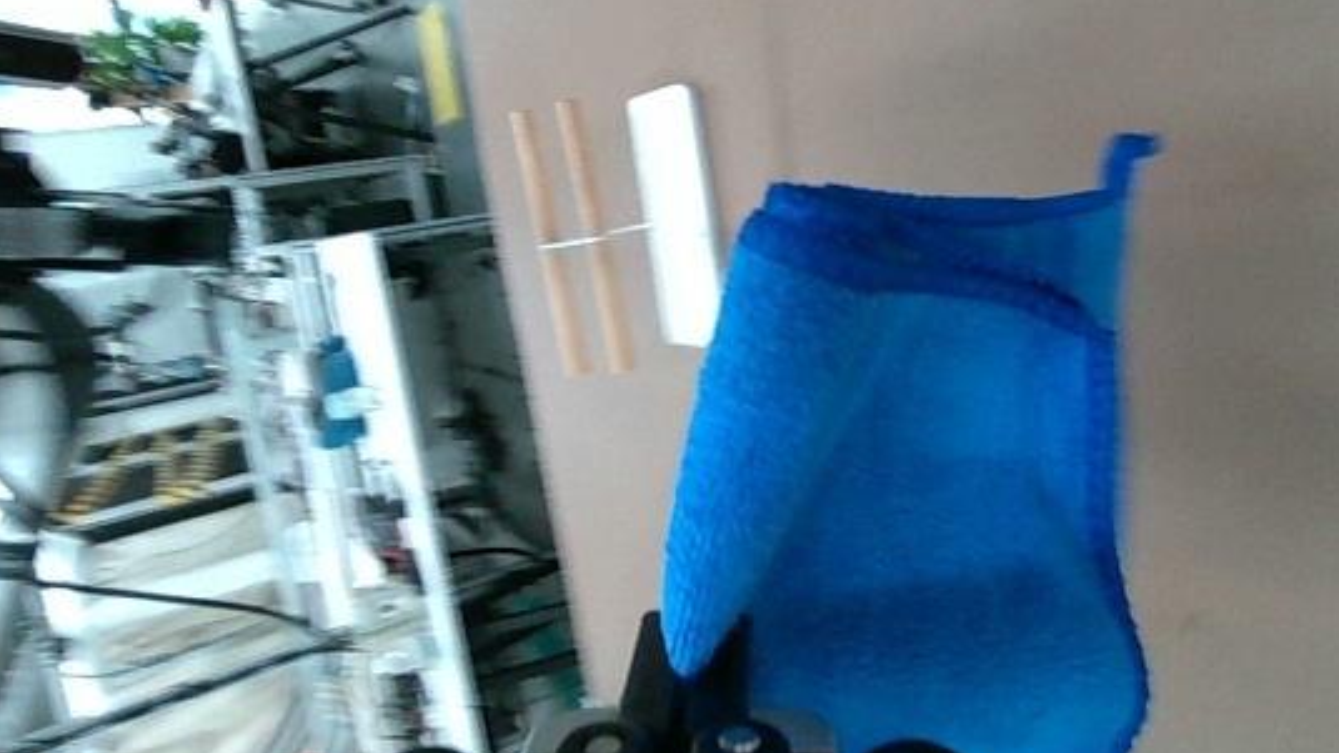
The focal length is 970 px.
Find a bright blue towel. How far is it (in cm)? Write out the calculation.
Pixel: (894, 494)
Edges: (681, 471), (1114, 479)
Span in the image = √((1114 - 681)² + (479 - 471)²) = 433 px
Physical span ≈ 6.9 cm
Distance = focal length · physical span / span in the image = 970 · 6.9 / 433 = 15.5 cm
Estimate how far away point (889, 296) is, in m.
0.15
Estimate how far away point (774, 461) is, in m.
0.14
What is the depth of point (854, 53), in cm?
67.1
